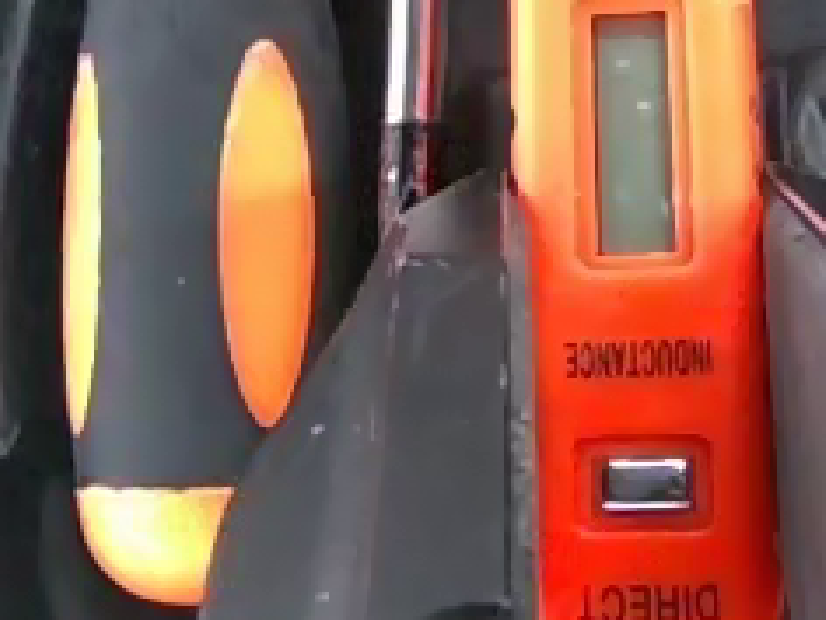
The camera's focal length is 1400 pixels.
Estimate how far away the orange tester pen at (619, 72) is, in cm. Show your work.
Actual span ≈ 1.6 cm
Endpoints: (516, 77), (757, 67)
Apparent span = √((757 - 516)² + (77 - 67)²) = 241 px
Depth = focal length · actual span / apparent span = 1400 · 1.6 / 241 = 9.3 cm
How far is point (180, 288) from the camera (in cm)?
10.8
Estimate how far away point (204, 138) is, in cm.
10.9
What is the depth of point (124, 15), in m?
0.11
